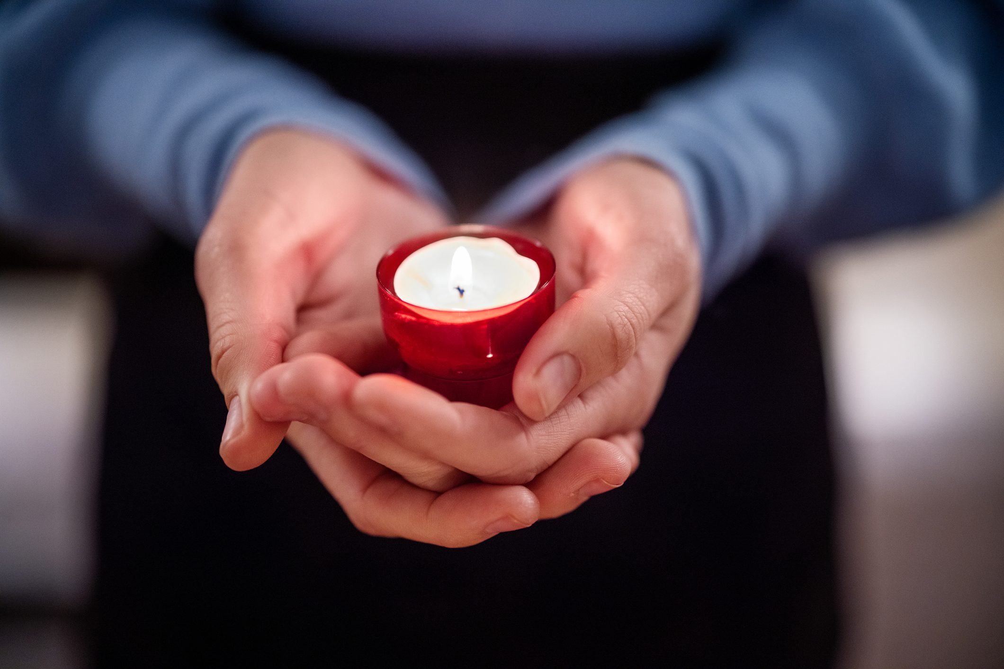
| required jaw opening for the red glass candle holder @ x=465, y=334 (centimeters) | 5.1 |
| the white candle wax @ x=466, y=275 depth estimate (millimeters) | 277 |
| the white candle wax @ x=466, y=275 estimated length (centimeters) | 4.2 |
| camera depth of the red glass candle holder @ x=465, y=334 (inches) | 10.4 |
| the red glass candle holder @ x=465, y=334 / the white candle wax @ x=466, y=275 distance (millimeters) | 22 |
